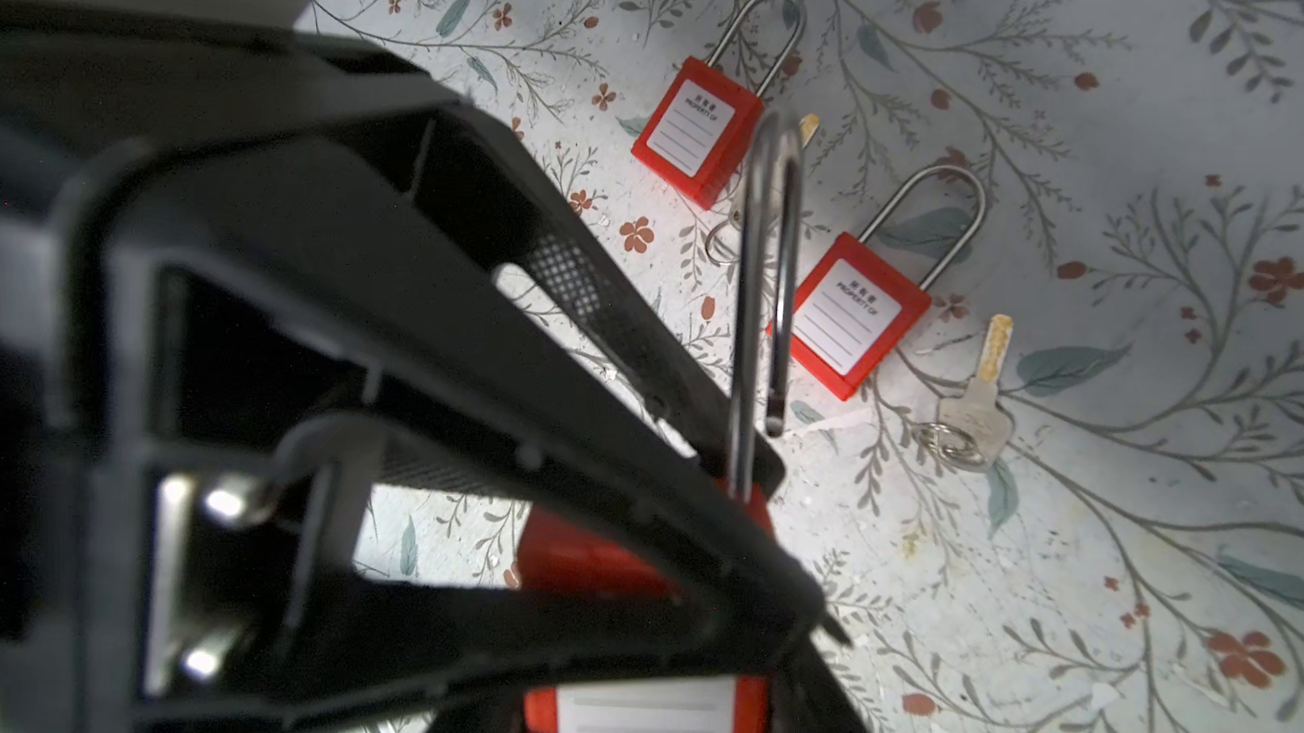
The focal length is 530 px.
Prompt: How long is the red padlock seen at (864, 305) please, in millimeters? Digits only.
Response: 91

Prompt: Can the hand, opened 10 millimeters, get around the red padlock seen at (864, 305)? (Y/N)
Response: N

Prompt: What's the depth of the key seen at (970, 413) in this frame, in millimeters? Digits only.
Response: 189

